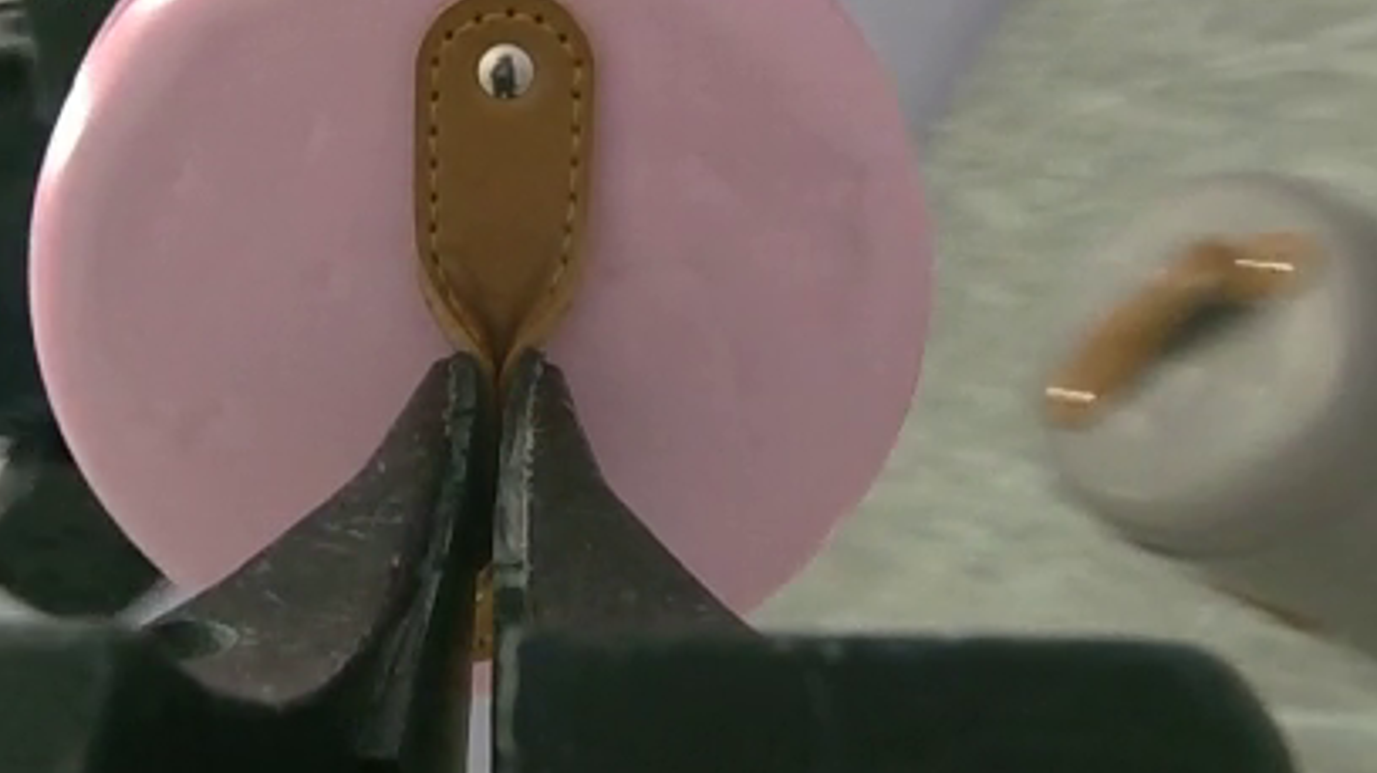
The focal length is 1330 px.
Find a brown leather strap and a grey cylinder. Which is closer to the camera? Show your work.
Brown leather strap: pixel (507, 62), depth ≈ 13.9 cm
Grey cylinder: pixel (1348, 454), depth ≈ 31.3 cm
Comparison: 13.9 < 31.3
Answer: brown leather strap
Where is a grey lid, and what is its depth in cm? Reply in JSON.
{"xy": [1257, 433], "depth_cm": 32.3}
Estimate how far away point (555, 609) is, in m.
0.080
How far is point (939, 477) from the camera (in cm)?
66.7
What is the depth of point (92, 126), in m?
0.146
